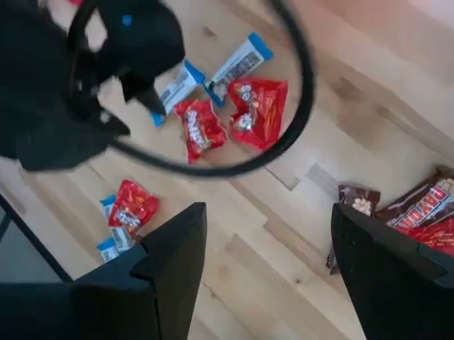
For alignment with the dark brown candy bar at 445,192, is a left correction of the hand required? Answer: No.
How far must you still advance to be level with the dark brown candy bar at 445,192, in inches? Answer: Approximately 6.1 inches.
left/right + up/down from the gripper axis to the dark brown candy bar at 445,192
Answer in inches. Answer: 6.6 inches to the right and 2.4 inches down.
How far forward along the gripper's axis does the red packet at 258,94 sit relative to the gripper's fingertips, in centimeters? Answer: Approximately 24.7 centimeters.
